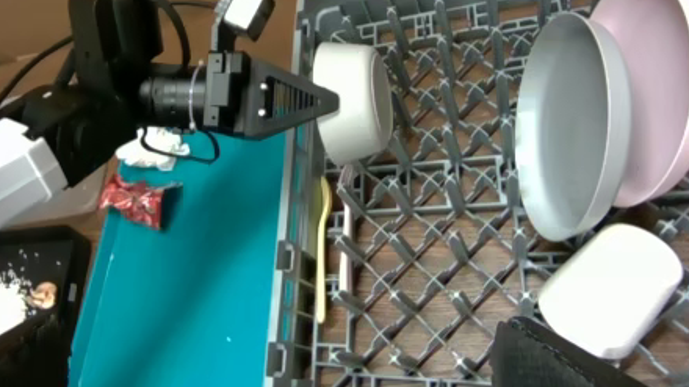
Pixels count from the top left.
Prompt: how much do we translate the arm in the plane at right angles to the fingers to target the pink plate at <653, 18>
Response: 0.286 metres right; 0.007 metres up

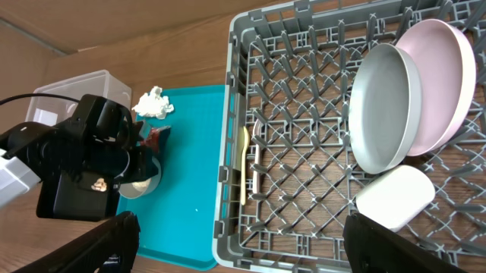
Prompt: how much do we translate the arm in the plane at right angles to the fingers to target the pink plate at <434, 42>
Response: 0.252 metres right; 0.049 metres up

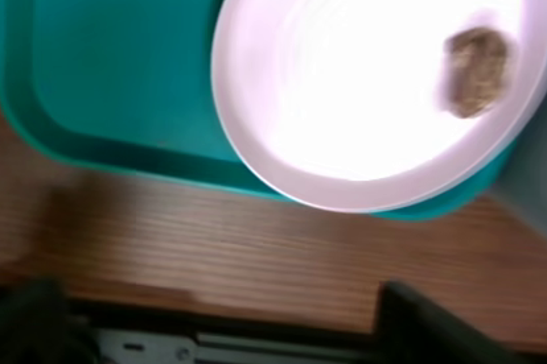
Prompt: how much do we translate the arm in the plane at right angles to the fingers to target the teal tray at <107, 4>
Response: 0.061 metres left; 0.039 metres up

